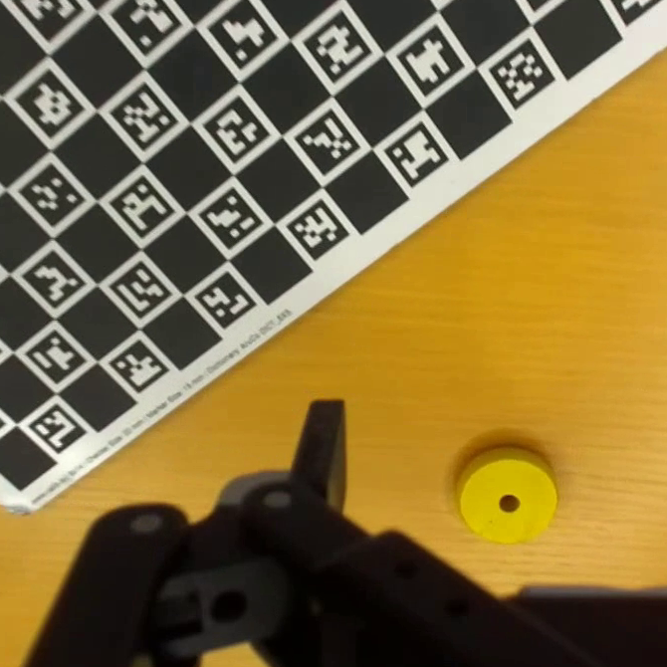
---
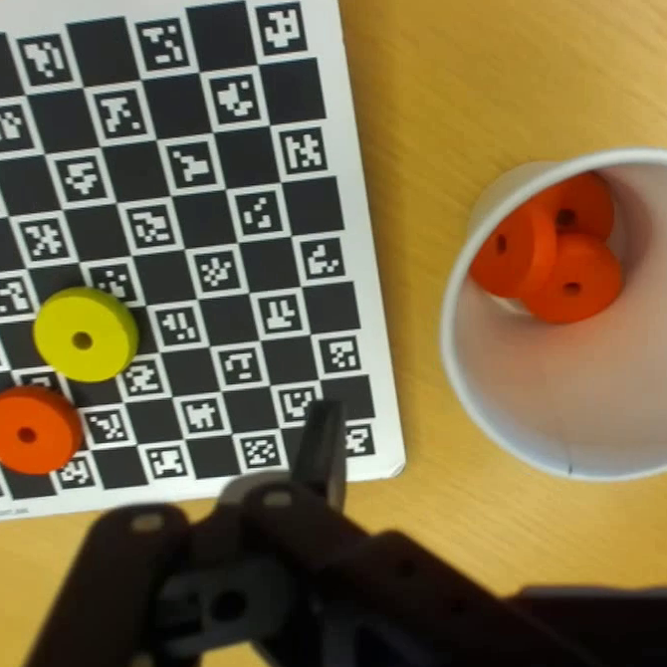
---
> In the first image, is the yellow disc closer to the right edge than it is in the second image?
yes
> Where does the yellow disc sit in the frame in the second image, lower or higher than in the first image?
higher
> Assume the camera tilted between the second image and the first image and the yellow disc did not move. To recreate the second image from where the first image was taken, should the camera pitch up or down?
down
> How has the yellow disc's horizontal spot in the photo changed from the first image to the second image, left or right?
left
